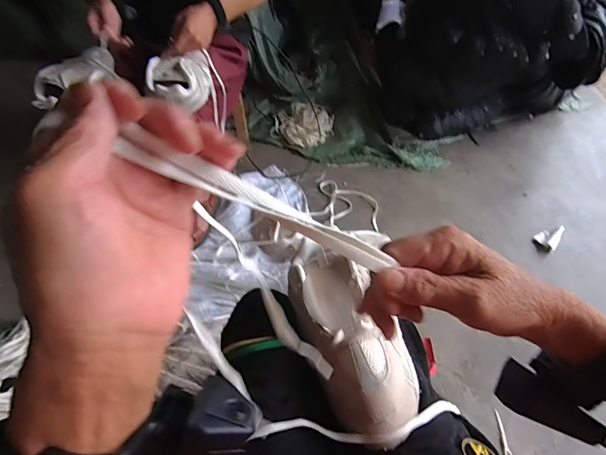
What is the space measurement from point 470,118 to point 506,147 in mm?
226

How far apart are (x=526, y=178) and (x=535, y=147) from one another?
24.4 cm

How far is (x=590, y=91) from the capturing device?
75.71 inches

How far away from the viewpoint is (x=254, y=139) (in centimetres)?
170.8

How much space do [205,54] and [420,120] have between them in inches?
38.31

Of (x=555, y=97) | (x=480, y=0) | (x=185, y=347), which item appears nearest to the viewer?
(x=185, y=347)

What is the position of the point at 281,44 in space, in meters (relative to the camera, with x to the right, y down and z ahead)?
(-0.121, -1.009, 2.108)

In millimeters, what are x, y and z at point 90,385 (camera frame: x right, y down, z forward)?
(-74, 55, 134)

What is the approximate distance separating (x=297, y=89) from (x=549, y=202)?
4.096ft

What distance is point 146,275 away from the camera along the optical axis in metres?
0.150

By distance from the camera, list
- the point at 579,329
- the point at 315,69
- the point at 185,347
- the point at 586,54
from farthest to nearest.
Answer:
the point at 315,69 → the point at 586,54 → the point at 185,347 → the point at 579,329

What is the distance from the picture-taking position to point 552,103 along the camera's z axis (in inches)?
65.37

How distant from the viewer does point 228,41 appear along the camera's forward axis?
3.983ft

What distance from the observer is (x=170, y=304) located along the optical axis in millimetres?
157

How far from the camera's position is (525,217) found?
1395 mm

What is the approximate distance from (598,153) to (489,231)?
2.673 feet

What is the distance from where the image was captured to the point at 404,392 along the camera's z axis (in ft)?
1.455

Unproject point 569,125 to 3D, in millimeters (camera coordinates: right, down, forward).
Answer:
(1280, -490, 1836)

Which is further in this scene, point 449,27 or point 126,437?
point 449,27

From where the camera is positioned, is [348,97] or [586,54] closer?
[586,54]

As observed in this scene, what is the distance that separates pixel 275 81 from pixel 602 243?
1551 mm

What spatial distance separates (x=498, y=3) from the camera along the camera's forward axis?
1226 mm

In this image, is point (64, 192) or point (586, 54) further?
point (586, 54)
